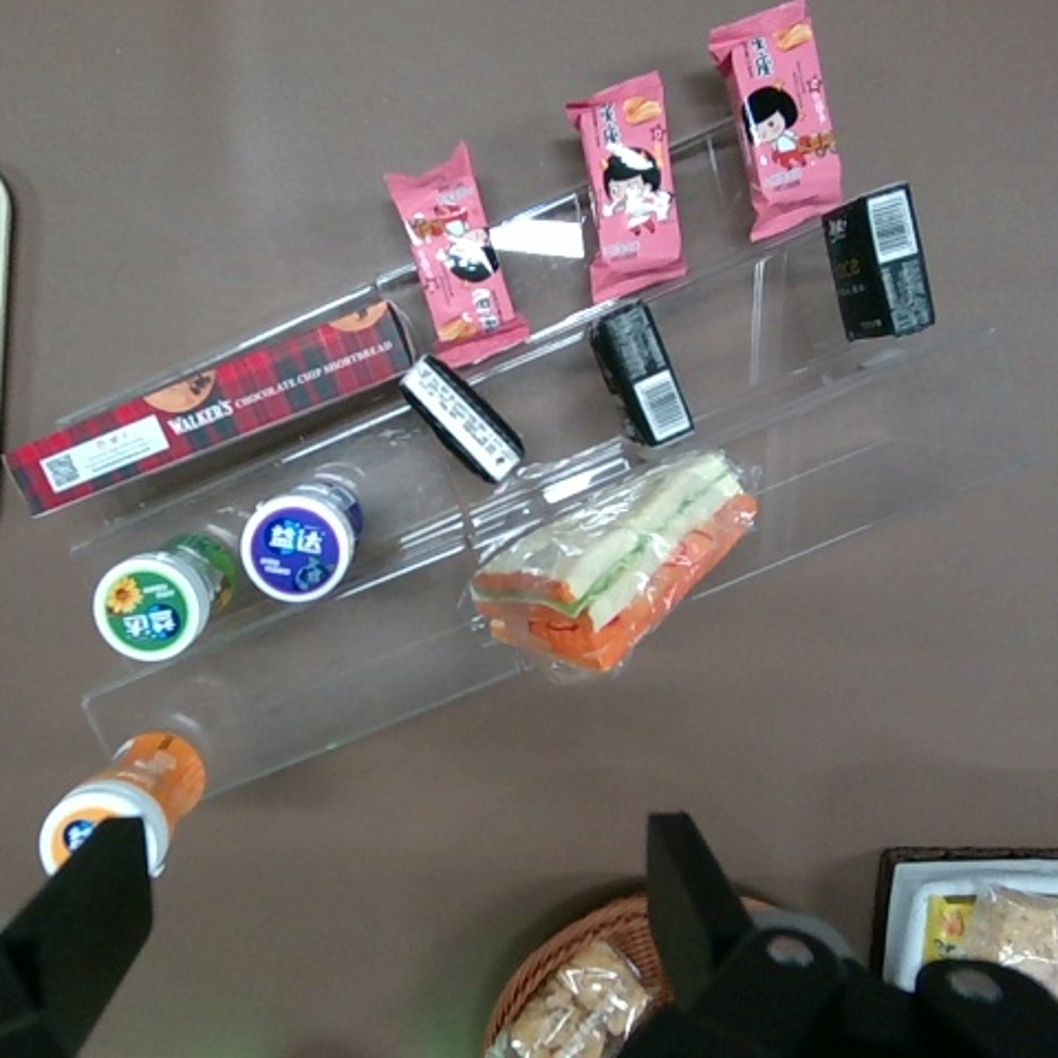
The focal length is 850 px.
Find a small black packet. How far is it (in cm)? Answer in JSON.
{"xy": [873, 232], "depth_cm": 42.5}
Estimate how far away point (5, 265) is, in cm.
56.7
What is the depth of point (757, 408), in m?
0.581
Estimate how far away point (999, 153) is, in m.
0.554
